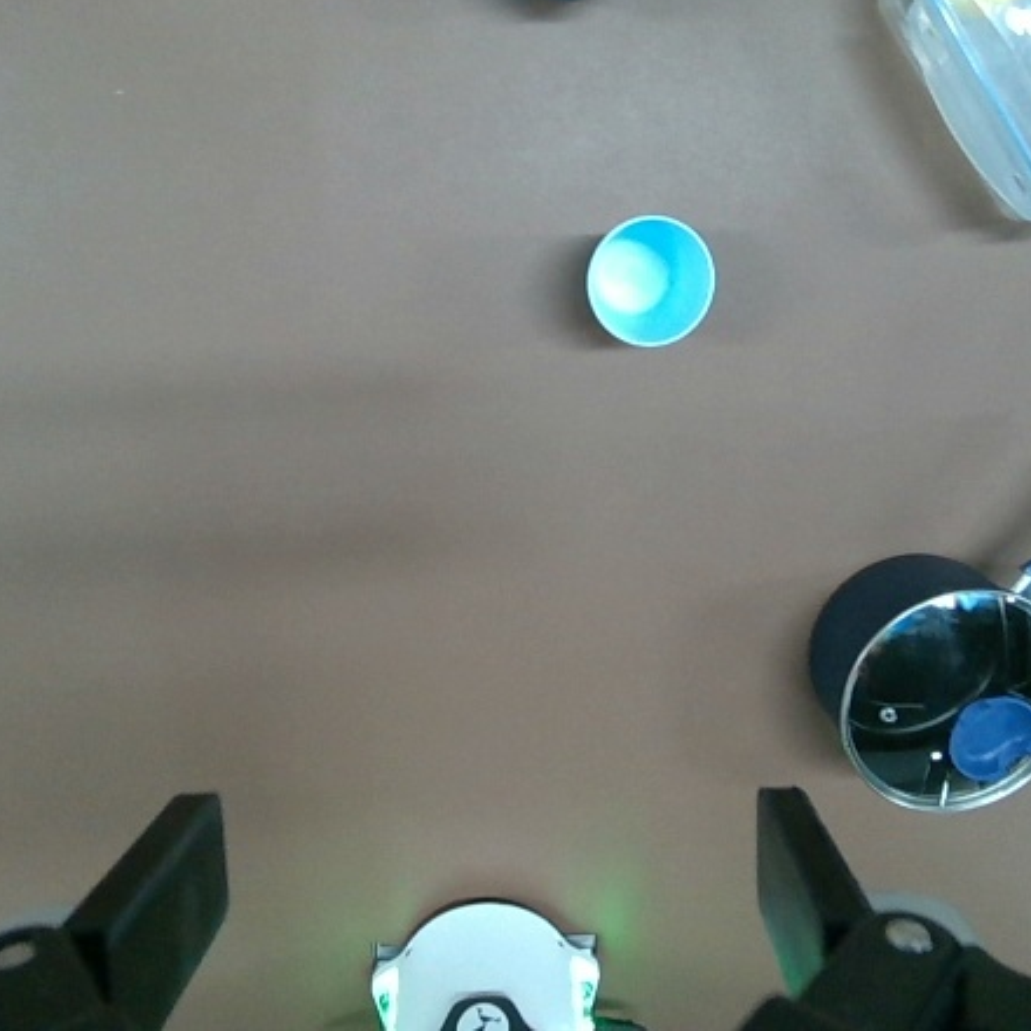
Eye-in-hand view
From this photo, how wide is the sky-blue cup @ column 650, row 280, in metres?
approx. 0.084 metres
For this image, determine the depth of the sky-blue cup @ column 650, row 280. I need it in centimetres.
approx. 60.8 centimetres
